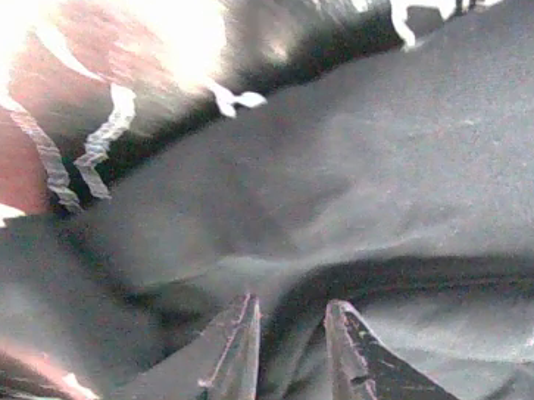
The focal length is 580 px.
Question: I need to know whether the black cloth at (x=527, y=191) is less than 100 millimetres from the hand's fingertips.
Answer: yes

